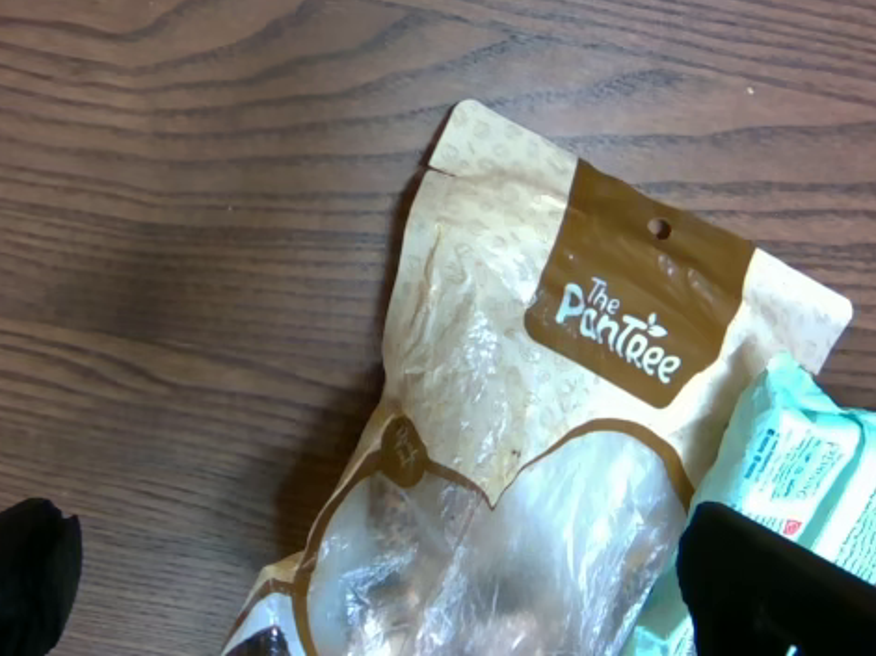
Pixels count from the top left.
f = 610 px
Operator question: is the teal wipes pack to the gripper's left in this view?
no

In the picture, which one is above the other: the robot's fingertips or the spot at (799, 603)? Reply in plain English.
In the picture, the robot's fingertips are above the spot at (799, 603).

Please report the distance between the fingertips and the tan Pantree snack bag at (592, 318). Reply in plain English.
Distance from the fingertips to the tan Pantree snack bag: 0.118 m.

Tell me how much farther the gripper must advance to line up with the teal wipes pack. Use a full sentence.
The teal wipes pack lies ahead of the gripper tips, along the gripper axis, by 0.072 m.

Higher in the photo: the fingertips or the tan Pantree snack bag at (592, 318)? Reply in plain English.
The tan Pantree snack bag at (592, 318) is higher in the photo.

